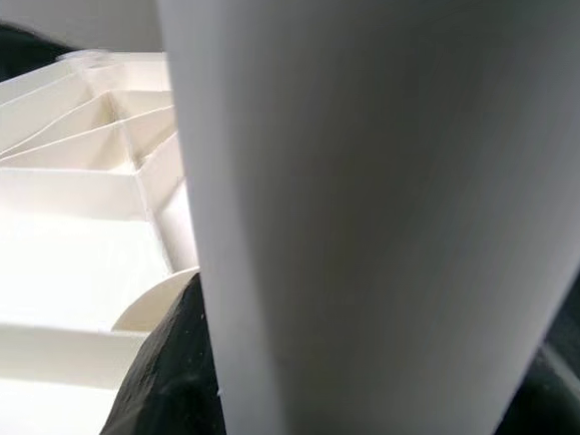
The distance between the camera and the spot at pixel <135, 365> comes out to 65 mm.
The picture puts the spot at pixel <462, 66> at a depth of 44 mm.
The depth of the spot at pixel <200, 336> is 63 mm.
